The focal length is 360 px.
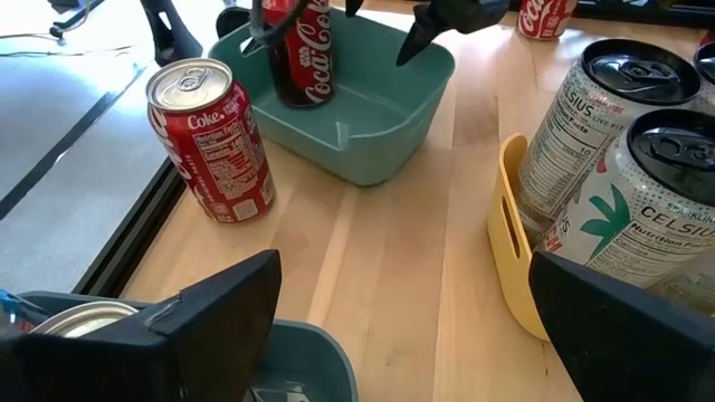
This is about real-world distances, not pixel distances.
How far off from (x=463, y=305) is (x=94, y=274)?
10.88 inches

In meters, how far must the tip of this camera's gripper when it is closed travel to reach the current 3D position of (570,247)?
0.134

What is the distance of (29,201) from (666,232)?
184.8cm

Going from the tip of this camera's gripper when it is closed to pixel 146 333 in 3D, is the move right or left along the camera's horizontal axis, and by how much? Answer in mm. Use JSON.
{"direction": "left", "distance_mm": 45}

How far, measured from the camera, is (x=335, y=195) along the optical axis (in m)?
0.333

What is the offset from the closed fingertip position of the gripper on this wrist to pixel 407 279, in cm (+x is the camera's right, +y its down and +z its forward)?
(2.7, 4.0, 17.6)

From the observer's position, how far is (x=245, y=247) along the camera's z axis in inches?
11.88

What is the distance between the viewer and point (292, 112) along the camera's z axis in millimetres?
396

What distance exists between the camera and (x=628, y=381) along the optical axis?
6.9cm

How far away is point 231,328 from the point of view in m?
0.078

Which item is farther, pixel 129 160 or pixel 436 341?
pixel 129 160

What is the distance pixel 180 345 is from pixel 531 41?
559mm

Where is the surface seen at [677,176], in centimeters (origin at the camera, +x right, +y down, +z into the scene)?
(12.5, -1.1, 14.2)

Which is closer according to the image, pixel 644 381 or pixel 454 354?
pixel 644 381

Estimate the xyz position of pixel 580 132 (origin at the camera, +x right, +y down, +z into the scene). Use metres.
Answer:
(0.118, -0.039, 0.193)

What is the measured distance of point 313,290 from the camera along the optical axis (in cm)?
28.0

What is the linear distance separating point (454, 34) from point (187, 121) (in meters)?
0.408

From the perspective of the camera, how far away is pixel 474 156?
36.2cm

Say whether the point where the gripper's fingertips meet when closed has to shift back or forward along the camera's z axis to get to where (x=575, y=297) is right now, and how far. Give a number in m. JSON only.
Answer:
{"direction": "back", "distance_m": 0.027}

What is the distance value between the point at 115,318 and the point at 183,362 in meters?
0.094

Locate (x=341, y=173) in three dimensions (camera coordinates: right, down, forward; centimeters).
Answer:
(-1.8, -2.8, 32.8)

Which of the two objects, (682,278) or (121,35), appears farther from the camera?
(121,35)

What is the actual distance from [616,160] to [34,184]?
1885 millimetres

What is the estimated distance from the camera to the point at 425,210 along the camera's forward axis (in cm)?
32.4

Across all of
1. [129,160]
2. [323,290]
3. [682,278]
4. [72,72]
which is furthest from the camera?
[72,72]

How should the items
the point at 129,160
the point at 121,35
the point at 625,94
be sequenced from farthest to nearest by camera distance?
the point at 121,35 → the point at 129,160 → the point at 625,94

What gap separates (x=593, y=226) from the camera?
0.175 meters
